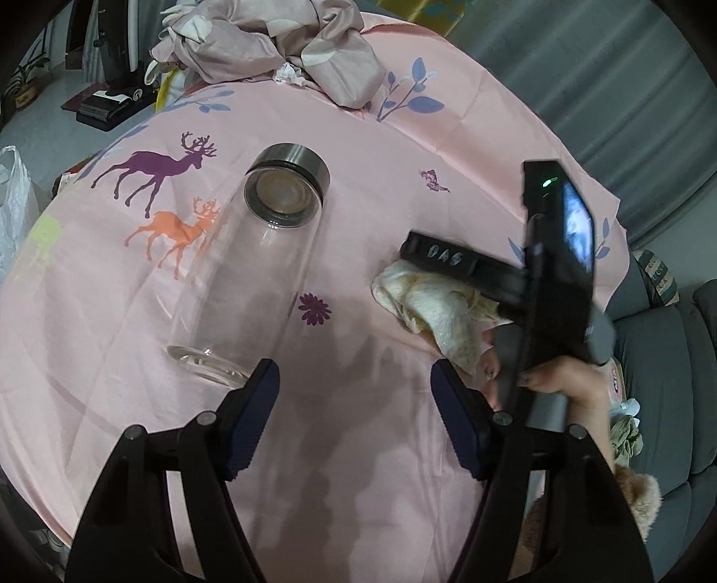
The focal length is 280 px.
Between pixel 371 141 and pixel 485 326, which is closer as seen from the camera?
pixel 485 326

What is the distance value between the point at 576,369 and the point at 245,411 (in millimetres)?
140

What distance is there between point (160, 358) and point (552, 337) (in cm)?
21.5

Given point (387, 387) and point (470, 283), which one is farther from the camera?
point (387, 387)

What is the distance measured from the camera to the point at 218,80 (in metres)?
0.264

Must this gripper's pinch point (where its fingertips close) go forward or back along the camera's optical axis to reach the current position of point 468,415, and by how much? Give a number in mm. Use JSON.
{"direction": "back", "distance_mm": 56}

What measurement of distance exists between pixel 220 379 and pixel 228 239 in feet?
0.344

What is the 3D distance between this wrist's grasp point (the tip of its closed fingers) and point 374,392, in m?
0.071

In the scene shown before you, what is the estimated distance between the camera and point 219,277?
17.4cm

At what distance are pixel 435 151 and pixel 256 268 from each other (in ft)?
1.452

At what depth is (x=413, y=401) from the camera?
201 mm

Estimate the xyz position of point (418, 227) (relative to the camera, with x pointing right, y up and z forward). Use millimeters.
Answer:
(67, 75, 300)

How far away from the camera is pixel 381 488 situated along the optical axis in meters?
0.157

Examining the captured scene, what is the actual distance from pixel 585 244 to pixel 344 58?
0.416 meters

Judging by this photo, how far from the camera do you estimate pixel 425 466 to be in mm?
178

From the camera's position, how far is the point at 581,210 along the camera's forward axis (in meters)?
0.118

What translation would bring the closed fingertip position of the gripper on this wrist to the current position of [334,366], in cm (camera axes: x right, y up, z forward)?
(-1.7, -1.6, 5.6)

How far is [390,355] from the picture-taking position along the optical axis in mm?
210

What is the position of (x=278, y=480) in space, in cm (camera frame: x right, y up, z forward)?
(-4.9, -11.3, 13.3)

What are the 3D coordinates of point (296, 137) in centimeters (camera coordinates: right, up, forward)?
(-7.3, 18.1, 27.6)

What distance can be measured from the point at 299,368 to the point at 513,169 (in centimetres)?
55.0

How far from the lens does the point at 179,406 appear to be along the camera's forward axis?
0.126m

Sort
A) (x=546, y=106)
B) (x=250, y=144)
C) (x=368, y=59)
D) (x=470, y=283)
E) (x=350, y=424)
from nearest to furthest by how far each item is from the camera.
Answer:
(x=470, y=283)
(x=350, y=424)
(x=250, y=144)
(x=368, y=59)
(x=546, y=106)

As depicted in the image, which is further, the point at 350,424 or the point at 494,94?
the point at 494,94

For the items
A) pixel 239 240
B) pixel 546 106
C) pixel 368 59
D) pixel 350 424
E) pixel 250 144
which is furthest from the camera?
pixel 546 106

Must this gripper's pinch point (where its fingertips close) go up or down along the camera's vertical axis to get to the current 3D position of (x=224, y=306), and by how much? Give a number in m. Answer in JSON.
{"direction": "up", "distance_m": 0.027}

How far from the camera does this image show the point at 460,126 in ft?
1.391
